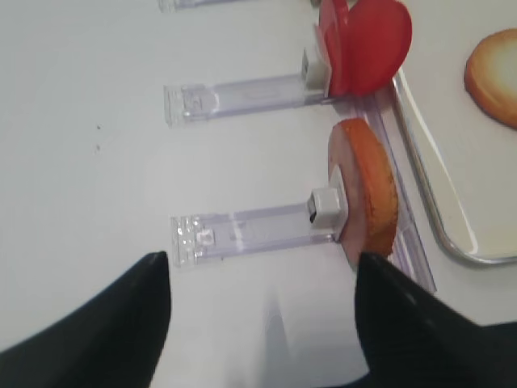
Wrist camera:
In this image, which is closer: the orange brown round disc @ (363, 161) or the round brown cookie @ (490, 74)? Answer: the orange brown round disc
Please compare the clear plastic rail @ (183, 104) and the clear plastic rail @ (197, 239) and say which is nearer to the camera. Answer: the clear plastic rail @ (197, 239)
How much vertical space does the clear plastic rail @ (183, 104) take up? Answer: ~4.8 centimetres
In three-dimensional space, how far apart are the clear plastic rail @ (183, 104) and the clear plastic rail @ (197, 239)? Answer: ~13.0 centimetres
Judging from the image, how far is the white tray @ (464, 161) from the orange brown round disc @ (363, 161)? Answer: ~15.4 centimetres
